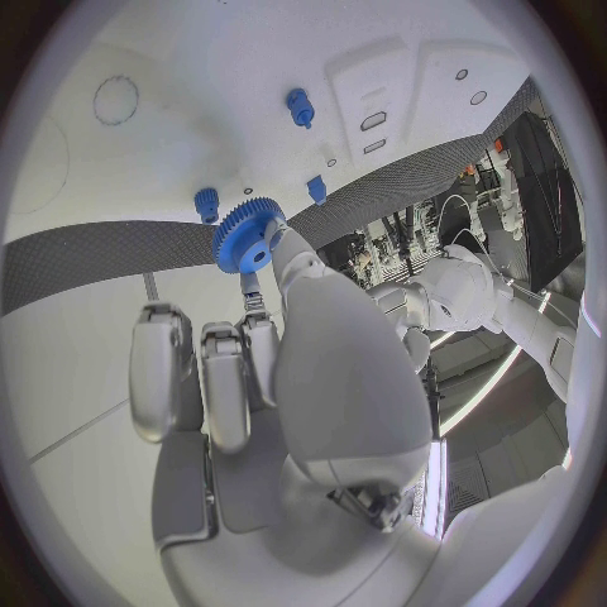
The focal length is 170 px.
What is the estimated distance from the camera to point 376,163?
7.29 inches

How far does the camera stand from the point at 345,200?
303 mm

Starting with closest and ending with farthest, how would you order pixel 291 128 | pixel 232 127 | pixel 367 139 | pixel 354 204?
pixel 232 127
pixel 291 128
pixel 367 139
pixel 354 204

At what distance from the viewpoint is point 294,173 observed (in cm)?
16.7

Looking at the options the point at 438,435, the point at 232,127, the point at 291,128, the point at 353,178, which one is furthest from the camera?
the point at 438,435

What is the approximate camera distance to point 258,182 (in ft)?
0.51

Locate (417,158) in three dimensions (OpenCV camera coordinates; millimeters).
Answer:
(193, -189, 198)

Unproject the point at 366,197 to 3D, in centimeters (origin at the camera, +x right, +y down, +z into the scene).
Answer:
(14.4, -18.2, 32.2)

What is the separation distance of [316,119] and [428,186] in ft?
1.42

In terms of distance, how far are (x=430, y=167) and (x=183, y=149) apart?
1.307 feet

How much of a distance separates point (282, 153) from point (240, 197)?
2.48 inches

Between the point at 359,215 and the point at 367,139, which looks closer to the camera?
the point at 367,139

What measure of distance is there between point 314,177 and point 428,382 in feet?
2.44

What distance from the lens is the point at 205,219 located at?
0.13 metres

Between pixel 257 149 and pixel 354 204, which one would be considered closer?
pixel 257 149

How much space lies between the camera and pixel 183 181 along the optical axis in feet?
0.35

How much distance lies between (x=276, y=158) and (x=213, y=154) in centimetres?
5.8

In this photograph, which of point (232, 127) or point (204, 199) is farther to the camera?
point (204, 199)

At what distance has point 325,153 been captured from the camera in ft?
0.49

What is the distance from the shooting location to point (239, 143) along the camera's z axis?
0.331 feet

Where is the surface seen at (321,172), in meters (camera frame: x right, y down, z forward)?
(0.028, -0.128, 0.183)

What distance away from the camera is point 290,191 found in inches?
7.84

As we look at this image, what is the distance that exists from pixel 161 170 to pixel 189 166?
0.02 metres
